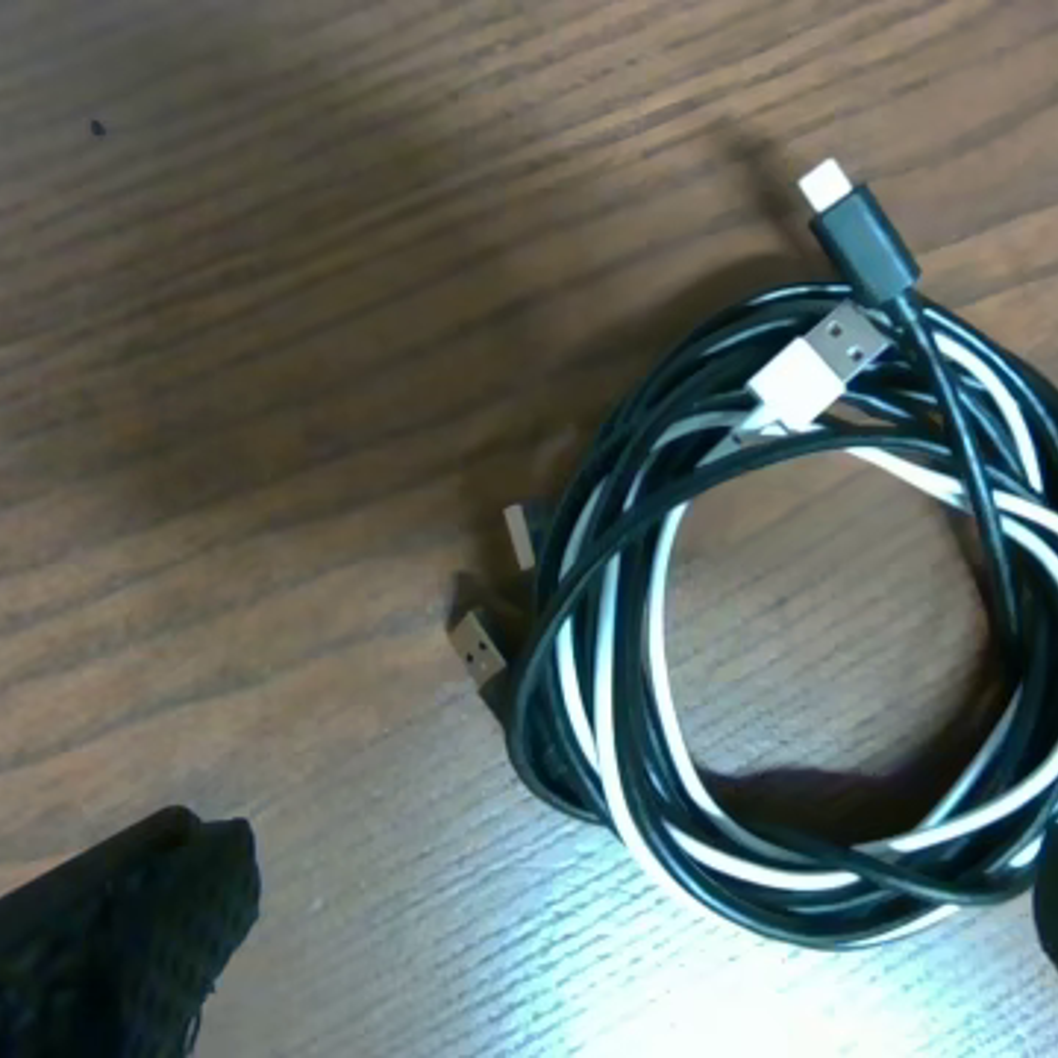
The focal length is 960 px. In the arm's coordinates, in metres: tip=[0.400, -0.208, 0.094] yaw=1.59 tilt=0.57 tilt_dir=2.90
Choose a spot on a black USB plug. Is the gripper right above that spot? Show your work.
Black USB plug: pixel (865, 248)
Going straight down, the gripper lands at: (579, 758)
Error right in the image: about 0.049 m
Error up in the image: about 0.092 m
Image right, in the arm's axes = (cos(yaw), sin(yaw)) = (cos(1.59), sin(1.59)) = (-0.019, 1.000)
Image up, in the arm's axes = (-sin(yaw), cos(yaw)) = (-1.000, -0.019)
Move = error right * image right + error up * image up = 0.049 * (-0.019, 1.000) + 0.092 * (-1.000, -0.019) = (-0.093, 0.047) m
Target = tip + move = (0.400, -0.208) + (-0.093, 0.047) = (0.307, -0.161) m
Length of the move = sqrt((-0.093)^2 + 0.047^2) = 0.104 m
Lined up (within 0.02 m)? 0.104 >= 0.02, so no
